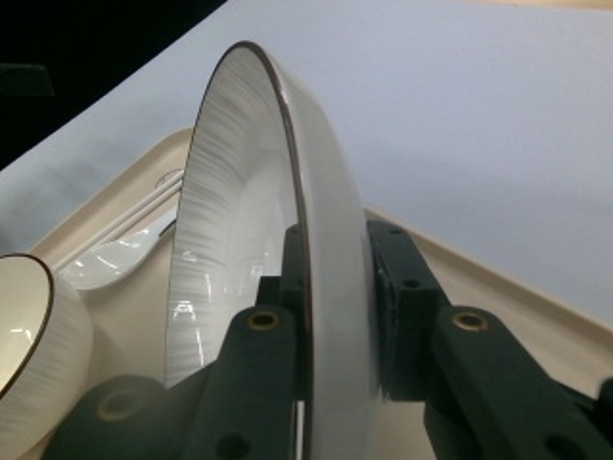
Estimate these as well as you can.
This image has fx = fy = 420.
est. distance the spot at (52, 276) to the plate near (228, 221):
10 cm.
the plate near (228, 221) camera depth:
20 cm.
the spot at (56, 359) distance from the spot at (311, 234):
18 cm.
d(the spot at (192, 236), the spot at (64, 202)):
25 cm.
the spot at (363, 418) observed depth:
7 cm.
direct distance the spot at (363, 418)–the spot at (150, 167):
34 cm.
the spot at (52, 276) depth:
22 cm.
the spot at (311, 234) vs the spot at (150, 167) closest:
The spot at (311, 234).
